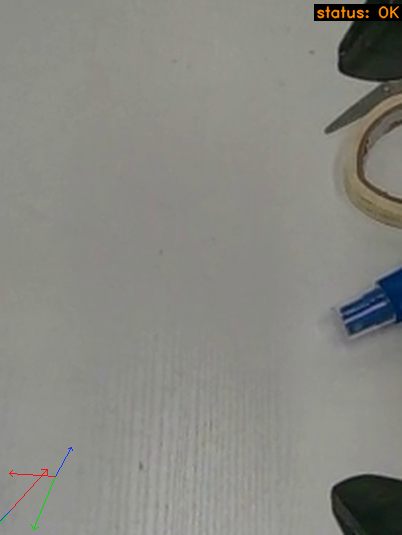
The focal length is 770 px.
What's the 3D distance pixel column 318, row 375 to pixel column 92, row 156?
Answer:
6.4 inches
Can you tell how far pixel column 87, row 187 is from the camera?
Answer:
15.6 inches
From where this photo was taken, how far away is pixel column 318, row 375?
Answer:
13.9 inches
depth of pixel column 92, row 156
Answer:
15.8 inches
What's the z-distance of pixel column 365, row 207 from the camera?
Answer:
14.5 inches
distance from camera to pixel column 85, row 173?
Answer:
15.7 inches
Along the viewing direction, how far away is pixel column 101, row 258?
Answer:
15.1 inches
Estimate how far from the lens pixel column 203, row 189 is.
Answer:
15.3 inches
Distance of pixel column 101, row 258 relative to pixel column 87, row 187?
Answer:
1.5 inches
